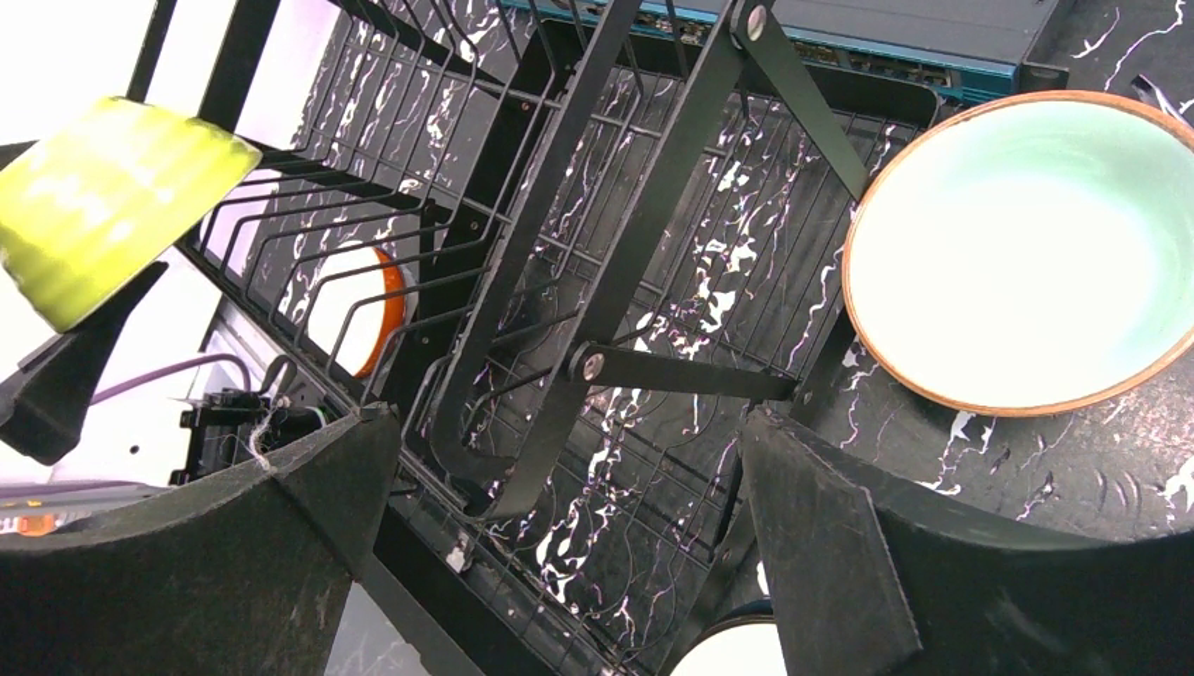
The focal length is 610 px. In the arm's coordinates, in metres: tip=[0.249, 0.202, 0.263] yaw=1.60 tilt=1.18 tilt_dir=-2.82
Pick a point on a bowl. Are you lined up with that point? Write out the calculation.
Bowl: at (1017, 257)
Going straight down, the gripper lands at: (827, 449)
Offset right in the image: about 0.101 m
Offset up in the image: about 0.064 m
Image right, in the arm's axes = (cos(yaw), sin(yaw)) = (cos(1.60), sin(1.60)) = (-0.029, 1.000)
Image up, in the arm's axes = (-sin(yaw), cos(yaw)) = (-1.000, -0.029)
Move = offset right * image right + offset up * image up = 0.101 * (-0.029, 1.000) + 0.064 * (-1.000, -0.029) = (-0.067, 0.099) m
Goal = tip + move = (0.249, 0.202) + (-0.067, 0.099) = (0.182, 0.301) m
Distance to move = sqrt((-0.067)^2 + 0.099^2) = 0.120 m
Lined up (within 0.02 m)? 0.120 >= 0.02, so no
